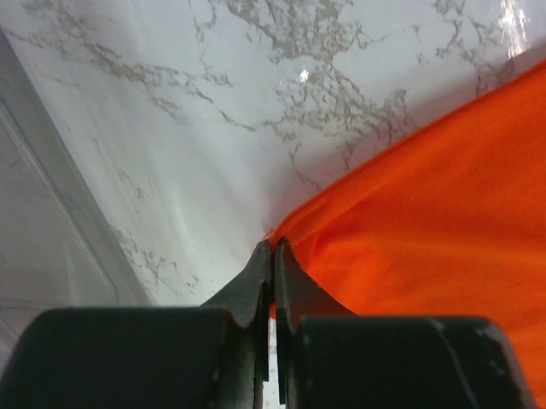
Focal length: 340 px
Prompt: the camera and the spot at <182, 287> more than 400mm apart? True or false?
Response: false

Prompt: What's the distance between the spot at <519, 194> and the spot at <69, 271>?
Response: Estimated: 272mm.

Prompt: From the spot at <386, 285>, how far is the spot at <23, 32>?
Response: It comes to 205mm.

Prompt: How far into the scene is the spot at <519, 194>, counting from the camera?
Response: Roughly 132mm from the viewpoint.

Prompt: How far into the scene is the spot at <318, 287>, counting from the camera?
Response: Close to 92mm.

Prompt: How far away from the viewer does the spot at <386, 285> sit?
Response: 168mm or so.

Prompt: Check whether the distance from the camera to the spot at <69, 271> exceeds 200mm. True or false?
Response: true

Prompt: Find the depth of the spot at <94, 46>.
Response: Approximately 143mm.

